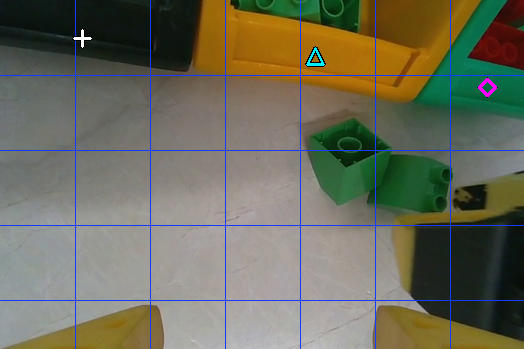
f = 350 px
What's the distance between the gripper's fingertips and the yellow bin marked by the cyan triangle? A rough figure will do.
123mm

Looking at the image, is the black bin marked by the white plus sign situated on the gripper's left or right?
left

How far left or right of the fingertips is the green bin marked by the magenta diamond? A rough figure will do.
125mm to the right

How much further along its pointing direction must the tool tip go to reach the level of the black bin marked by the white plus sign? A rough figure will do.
81mm

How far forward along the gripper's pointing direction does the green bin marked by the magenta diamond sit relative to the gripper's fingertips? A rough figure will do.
135mm

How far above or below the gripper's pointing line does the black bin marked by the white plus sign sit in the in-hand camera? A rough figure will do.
66mm up

